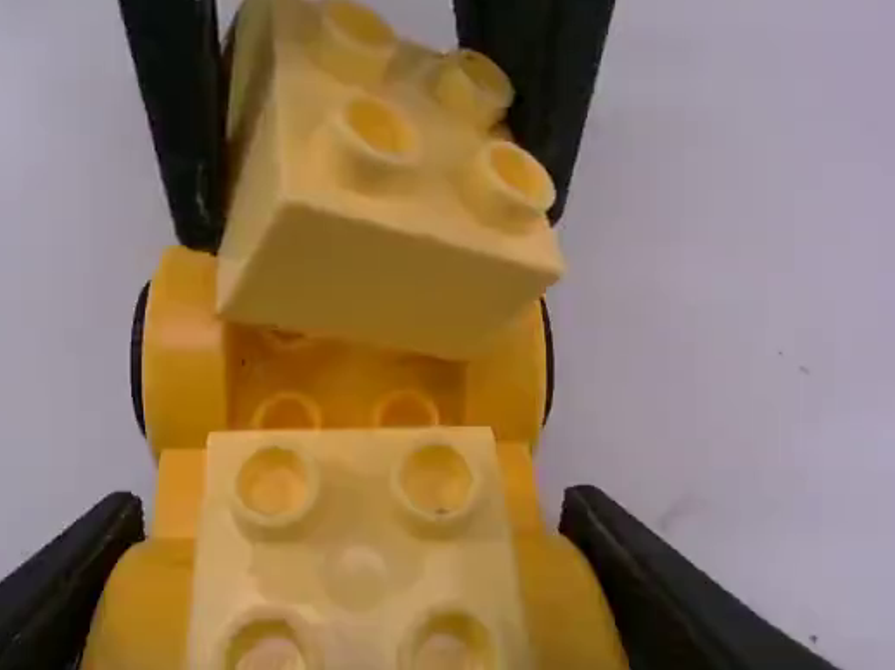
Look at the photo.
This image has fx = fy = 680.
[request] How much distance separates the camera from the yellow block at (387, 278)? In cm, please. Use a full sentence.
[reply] The range from the camera to the yellow block at (387, 278) is 7.1 centimetres.
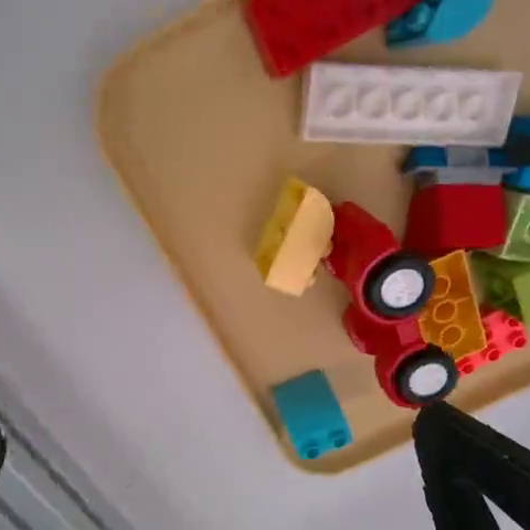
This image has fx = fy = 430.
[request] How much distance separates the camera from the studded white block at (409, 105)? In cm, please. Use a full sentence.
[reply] The range from the camera to the studded white block at (409, 105) is 19.8 centimetres.
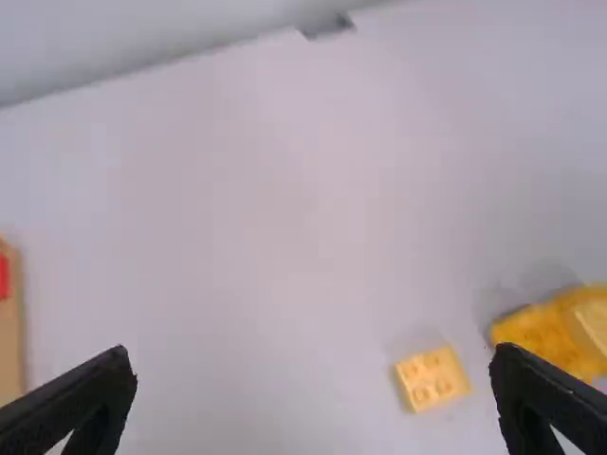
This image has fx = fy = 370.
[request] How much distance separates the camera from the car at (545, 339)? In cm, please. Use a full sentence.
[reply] The range from the camera to the car at (545, 339) is 25.1 centimetres.
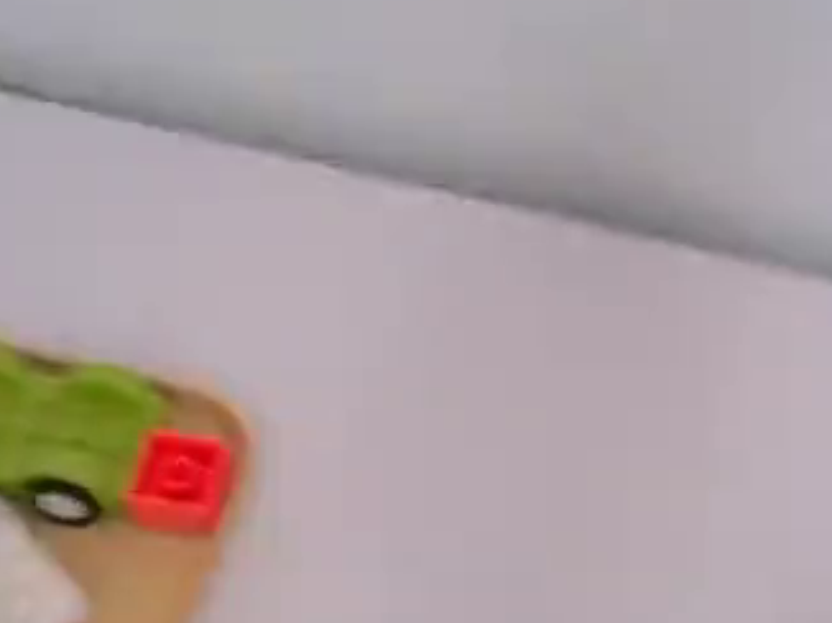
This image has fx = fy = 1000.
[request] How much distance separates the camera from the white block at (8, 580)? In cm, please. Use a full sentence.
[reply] The range from the camera to the white block at (8, 580) is 35.1 centimetres.
